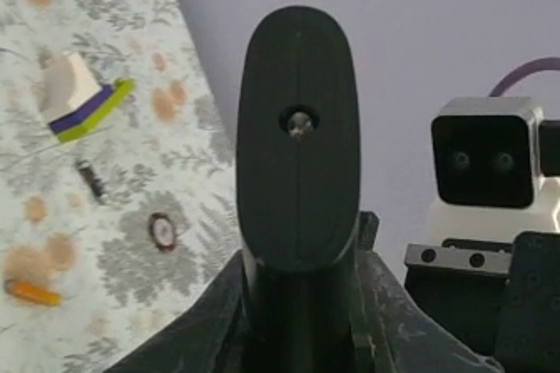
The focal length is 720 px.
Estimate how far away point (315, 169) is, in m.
0.083
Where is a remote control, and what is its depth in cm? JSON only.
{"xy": [298, 144], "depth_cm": 8.4}
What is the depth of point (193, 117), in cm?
81.0
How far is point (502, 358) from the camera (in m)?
0.254
